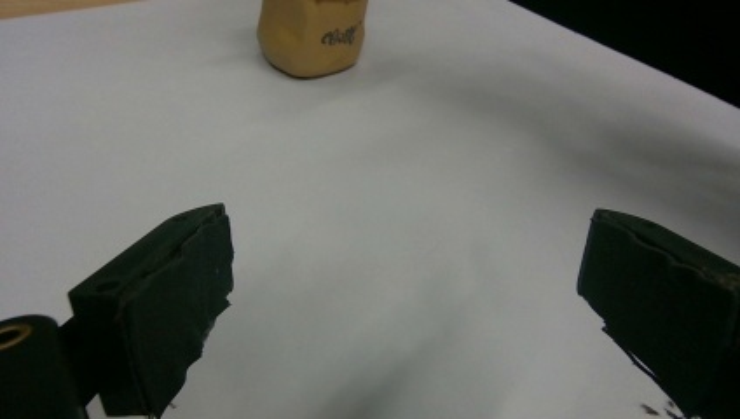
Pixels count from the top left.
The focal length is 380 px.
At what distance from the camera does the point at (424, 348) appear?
16.4 centimeters
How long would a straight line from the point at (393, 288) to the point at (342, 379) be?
4.9 centimeters
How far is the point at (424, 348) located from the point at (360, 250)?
5.6 centimeters
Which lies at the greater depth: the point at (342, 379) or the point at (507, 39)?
The point at (507, 39)
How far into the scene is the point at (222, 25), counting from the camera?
32.5 centimeters
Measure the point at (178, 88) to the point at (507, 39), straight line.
35.0 centimeters
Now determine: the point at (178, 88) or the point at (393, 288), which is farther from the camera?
The point at (178, 88)
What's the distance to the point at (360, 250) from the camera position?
19.2 centimeters
